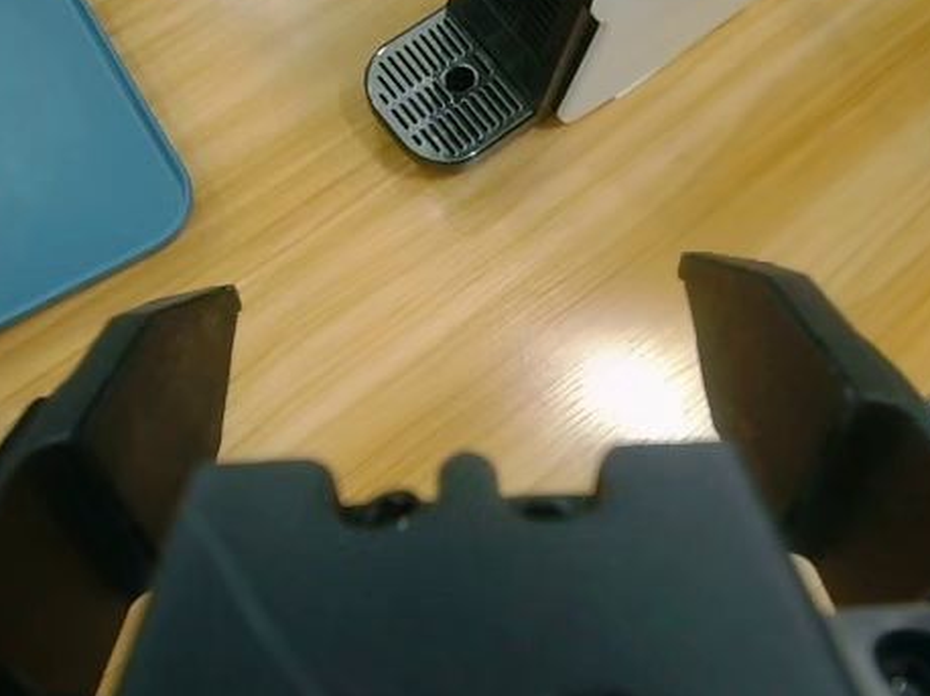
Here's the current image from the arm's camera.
[INFO] breadth of the drip tray (cm): 7.1
